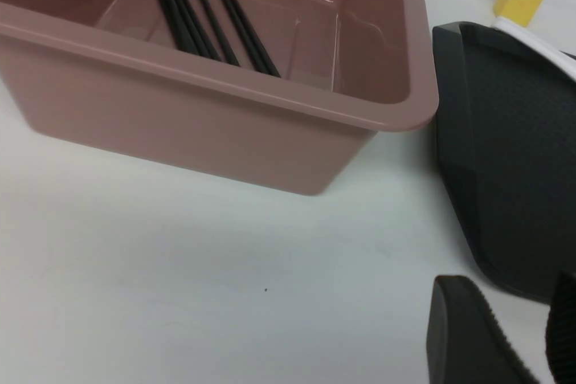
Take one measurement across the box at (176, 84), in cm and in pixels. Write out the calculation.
Real span ≈ 19.8 cm
Endpoints: (5, 84), (436, 84)
Span in the image = 436 - 5 = 431 px
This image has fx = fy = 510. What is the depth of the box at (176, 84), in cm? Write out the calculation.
Depth = focal length · real span / span in the image = 510 · 19.8 / 431 = 23.4 cm
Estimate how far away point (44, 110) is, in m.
0.249
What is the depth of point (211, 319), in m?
0.224
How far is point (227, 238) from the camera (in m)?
0.256
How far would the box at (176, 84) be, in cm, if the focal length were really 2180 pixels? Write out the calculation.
Depth = focal length · real span / span in the image = 2180 · 19.8 / 431 = 100.1 cm
